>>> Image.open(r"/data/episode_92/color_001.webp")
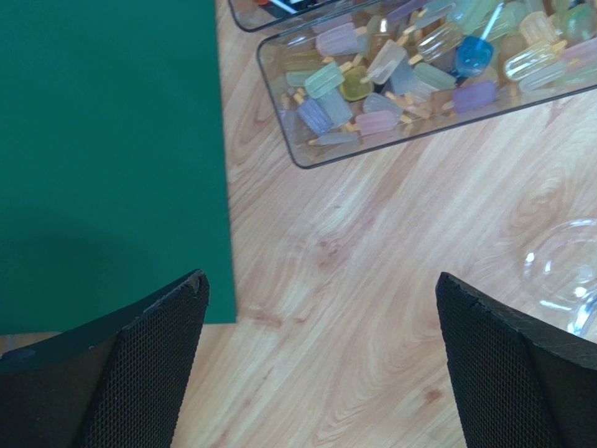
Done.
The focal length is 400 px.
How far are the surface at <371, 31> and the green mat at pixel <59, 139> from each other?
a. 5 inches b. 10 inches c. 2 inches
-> b
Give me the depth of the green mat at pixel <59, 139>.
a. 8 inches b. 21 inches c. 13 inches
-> c
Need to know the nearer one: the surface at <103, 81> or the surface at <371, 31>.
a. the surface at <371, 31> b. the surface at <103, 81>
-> a
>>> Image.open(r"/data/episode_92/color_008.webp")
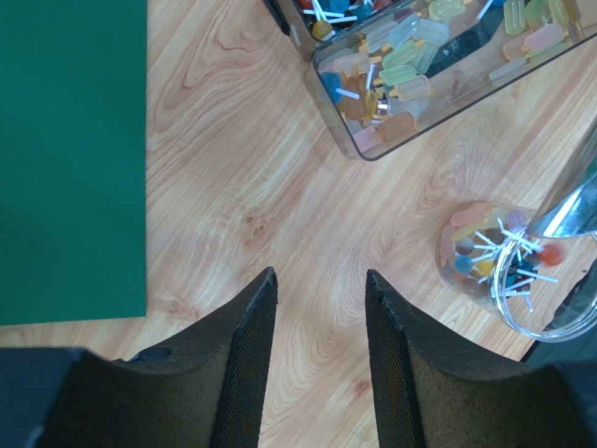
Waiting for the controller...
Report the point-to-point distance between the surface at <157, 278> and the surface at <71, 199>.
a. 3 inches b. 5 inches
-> a
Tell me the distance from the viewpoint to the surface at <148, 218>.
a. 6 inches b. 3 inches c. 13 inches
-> c
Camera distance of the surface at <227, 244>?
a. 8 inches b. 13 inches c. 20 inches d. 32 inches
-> b
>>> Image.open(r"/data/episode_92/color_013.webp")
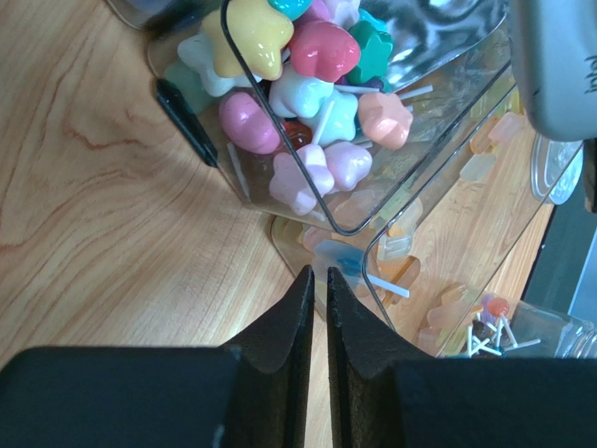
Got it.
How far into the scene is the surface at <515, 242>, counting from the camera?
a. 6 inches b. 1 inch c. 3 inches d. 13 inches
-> d
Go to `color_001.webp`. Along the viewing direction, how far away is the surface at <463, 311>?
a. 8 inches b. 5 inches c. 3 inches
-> b
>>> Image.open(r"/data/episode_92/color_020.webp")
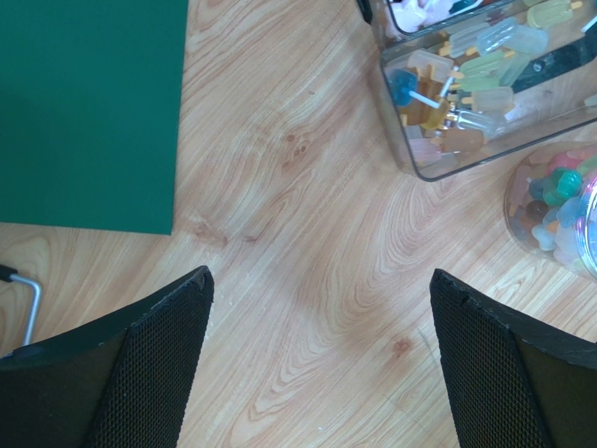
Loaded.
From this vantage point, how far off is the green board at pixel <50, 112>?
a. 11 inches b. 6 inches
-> a
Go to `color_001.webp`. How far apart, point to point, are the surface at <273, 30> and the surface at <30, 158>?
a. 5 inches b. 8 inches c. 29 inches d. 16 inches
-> b
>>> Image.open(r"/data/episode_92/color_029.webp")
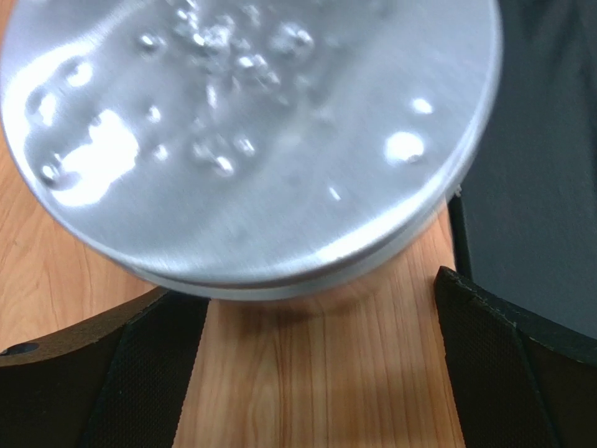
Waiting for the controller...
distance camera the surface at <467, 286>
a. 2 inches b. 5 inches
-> b
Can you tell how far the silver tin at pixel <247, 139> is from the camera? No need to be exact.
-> 3 inches
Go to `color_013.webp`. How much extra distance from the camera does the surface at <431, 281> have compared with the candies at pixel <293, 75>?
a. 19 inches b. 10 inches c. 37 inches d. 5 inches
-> d
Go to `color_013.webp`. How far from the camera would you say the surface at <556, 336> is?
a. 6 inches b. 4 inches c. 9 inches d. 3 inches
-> c
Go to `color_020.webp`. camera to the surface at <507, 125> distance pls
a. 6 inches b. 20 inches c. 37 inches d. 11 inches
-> d
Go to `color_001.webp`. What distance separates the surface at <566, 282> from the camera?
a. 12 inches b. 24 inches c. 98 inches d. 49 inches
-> a
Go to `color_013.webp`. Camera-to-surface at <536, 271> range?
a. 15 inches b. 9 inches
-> a
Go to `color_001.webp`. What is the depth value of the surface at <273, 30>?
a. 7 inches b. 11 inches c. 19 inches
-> b
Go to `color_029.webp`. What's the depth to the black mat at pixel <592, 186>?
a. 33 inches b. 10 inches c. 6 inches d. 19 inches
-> c
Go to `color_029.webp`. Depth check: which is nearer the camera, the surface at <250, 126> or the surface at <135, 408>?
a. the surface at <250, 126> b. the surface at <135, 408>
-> a
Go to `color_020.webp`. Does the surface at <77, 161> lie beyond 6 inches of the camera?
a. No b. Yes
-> b
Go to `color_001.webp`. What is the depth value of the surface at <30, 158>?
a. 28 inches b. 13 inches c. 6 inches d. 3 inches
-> b
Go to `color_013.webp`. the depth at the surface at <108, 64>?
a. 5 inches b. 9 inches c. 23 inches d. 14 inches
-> a
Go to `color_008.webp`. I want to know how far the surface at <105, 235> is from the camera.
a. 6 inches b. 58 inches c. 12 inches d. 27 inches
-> c
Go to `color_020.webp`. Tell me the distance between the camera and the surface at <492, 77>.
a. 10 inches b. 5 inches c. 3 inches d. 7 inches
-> a
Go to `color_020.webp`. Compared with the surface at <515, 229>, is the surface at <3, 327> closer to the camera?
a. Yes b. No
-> b
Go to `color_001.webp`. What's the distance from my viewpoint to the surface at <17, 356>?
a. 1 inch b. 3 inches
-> b
